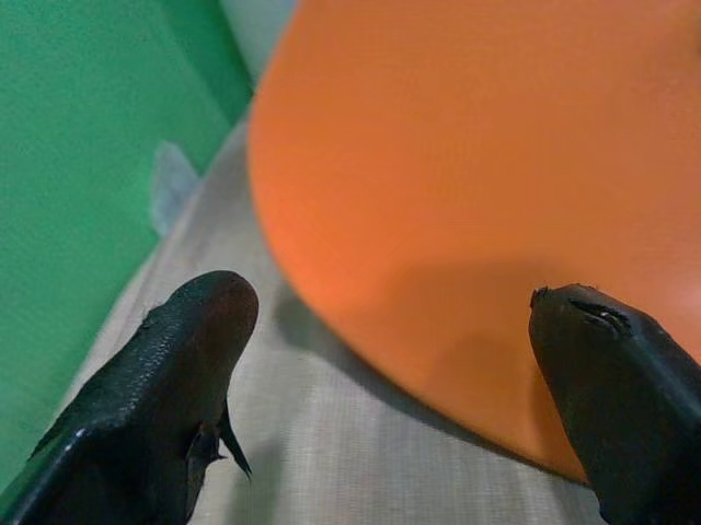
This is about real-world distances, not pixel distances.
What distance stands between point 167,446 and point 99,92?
0.174m

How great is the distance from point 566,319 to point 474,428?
0.113 feet

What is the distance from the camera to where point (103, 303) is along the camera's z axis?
180 mm

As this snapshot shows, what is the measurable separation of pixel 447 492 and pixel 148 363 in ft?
0.259

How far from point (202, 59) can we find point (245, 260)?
12.9cm

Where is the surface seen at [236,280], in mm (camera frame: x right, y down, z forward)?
(-25, 4, 96)

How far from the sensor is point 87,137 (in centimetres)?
17.9

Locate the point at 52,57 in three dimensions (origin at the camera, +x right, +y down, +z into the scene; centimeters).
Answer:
(-11.4, -7.7, 16.8)

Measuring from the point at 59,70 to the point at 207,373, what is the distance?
15.9cm

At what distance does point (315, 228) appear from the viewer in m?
0.129

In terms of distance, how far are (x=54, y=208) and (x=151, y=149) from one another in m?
0.056

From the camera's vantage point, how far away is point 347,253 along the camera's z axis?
12.5 cm

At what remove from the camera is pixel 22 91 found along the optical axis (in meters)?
0.158

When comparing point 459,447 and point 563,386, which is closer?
point 563,386

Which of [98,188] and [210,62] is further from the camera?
[210,62]

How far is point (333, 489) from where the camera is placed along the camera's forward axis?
0.115 meters

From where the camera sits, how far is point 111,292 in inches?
7.25

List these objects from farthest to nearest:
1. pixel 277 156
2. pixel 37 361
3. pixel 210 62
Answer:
pixel 210 62, pixel 37 361, pixel 277 156

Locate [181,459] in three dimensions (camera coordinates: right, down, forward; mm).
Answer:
(-26, 31, 68)

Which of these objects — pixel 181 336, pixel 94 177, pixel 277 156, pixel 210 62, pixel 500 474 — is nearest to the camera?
pixel 181 336

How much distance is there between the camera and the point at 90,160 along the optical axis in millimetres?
179

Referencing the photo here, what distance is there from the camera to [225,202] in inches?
8.71

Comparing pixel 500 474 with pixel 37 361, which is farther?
pixel 37 361
